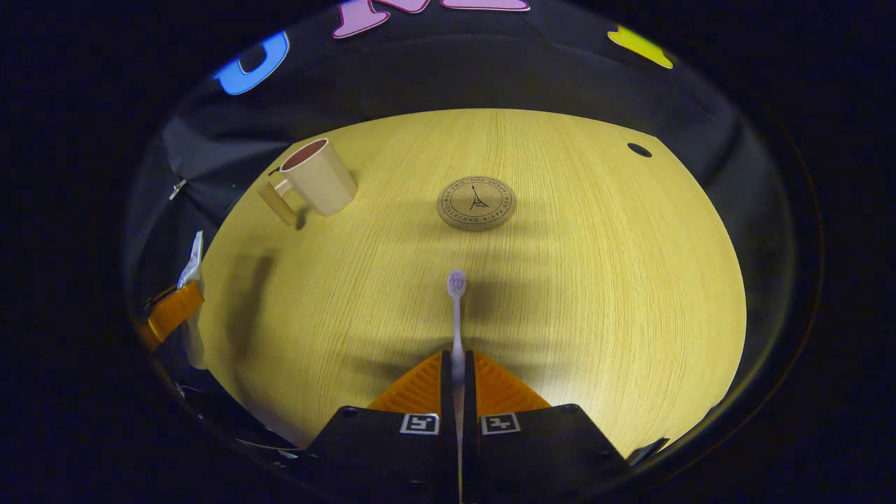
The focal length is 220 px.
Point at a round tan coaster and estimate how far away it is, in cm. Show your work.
Pixel: (477, 200)
Endpoints: (438, 203), (515, 203)
Size in the image = 515 - 438 = 77 px
True size ≈ 8.8 cm
Distance = focal length × true size / size in the image = 220 × 8.8 / 77 = 25.1 cm
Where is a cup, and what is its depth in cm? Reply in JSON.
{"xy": [312, 170], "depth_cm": 21.2}
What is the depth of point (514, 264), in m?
0.202
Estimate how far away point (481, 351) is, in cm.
16.7
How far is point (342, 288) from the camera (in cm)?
21.7
